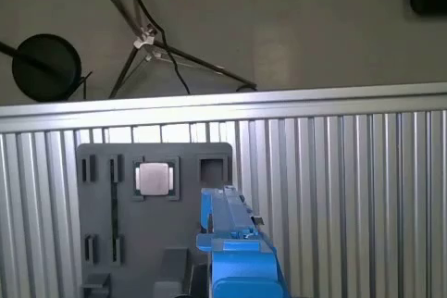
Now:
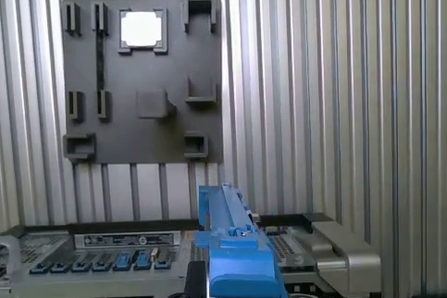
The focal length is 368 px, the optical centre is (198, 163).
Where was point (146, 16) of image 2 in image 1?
[159, 167]
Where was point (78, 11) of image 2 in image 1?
[93, 160]
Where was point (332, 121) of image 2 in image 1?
[339, 260]
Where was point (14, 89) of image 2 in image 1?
[31, 230]
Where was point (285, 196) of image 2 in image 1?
out of view
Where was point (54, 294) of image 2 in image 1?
out of view
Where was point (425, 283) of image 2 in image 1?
out of view
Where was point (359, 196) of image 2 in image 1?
out of view
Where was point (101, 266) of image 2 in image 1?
out of view
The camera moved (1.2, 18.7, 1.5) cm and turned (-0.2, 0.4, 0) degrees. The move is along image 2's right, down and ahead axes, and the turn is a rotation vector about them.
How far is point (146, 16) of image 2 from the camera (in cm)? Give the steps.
Same point in image 1: (159, 167)
Lens distortion: small
With the camera's turn undone = (159, 167) rotated by (0.2, -0.4, 0) degrees = (156, 166)
Shift in y = 166 - 16 = 150 px
Pixels from centre = 166 - 163 = 3 px
Depth = (focal length * move down - pixels from centre * move ahead) / shift = (368 * 18.7 - 3 * 1.5) / 150 = (6881.6 - 4.5) / 150 = 6877.1 / 150 = 45.8 cm
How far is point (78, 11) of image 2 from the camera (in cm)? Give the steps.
Same point in image 1: (93, 160)
Lens distortion: small
With the camera's turn undone = (93, 160) rotated by (0.2, -0.4, 0) degrees = (90, 159)
Shift in y = 159 - 11 = 148 px
Pixels from centre = 159 - 163 = -4 px
Depth = (focal length * move down - pixels from centre * move ahead) / shift = (368 * 18.7 - (-4) * 1.5) / 148 = (6881.6 - (-6)) / 148 = 6887.6 / 148 = 46.5 cm
